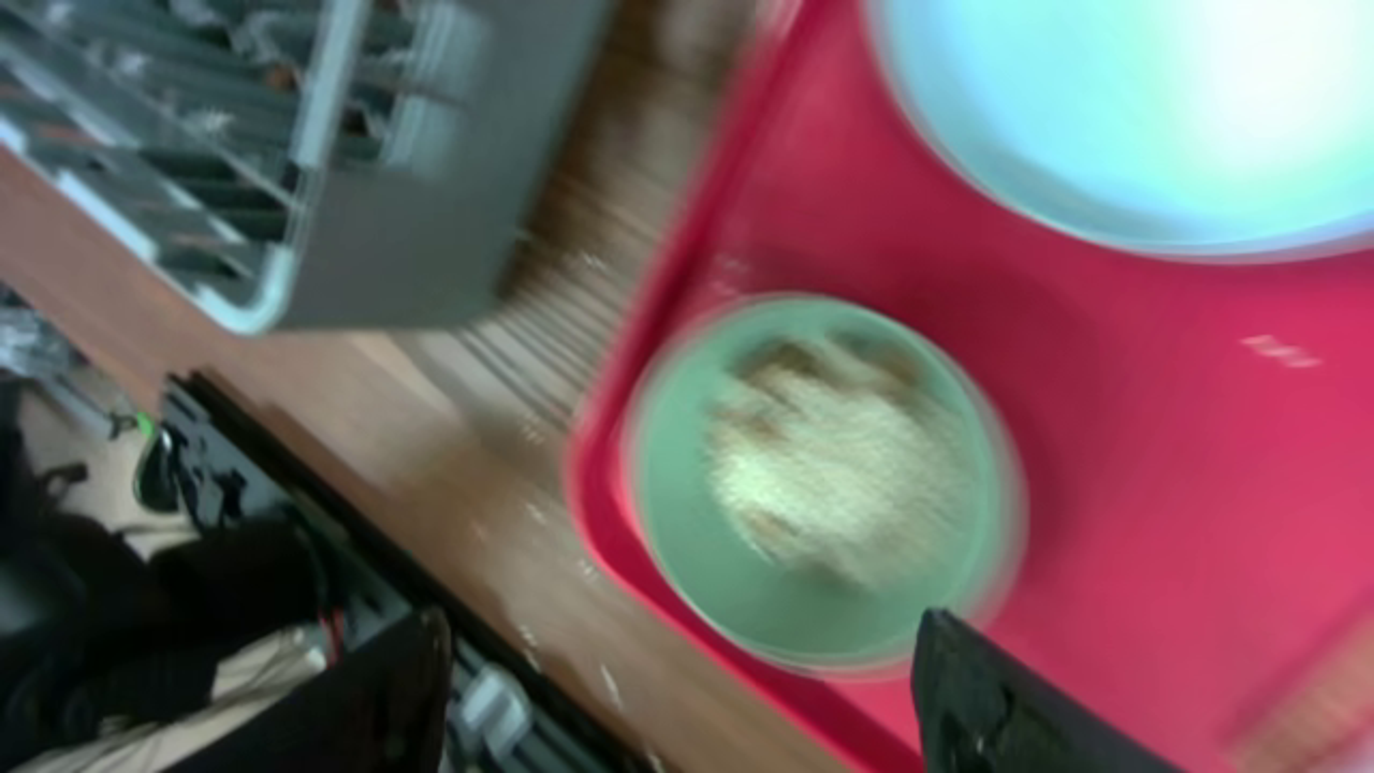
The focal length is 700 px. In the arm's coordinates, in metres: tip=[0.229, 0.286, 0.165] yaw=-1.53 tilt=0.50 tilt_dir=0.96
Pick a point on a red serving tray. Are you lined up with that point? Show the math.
Red serving tray: pixel (1175, 376)
Spot straight below the gripper: (869, 427)
Offset right in the image ≈ 0.090 m
Offset up in the image ≈ 0.021 m
Image right, in the arm's axes = (cos(yaw), sin(yaw)) = (cos(-1.53), sin(-1.53)) = (0.041, -0.999)
Image up, in the arm's axes = (-sin(yaw), cos(yaw)) = (0.999, 0.041)
Move = offset right × image right + offset up × image up = 0.090 × (0.041, -0.999) + 0.021 × (0.999, 0.041) = (0.025, -0.089) m
Goal = tip + move = (0.229, 0.286) + (0.025, -0.089) = (0.254, 0.197) m
Distance to move = √(0.025² + (-0.089)²) = 0.092 m
Lined up (within 0.02 m)? 0.092 ≥ 0.02, so no
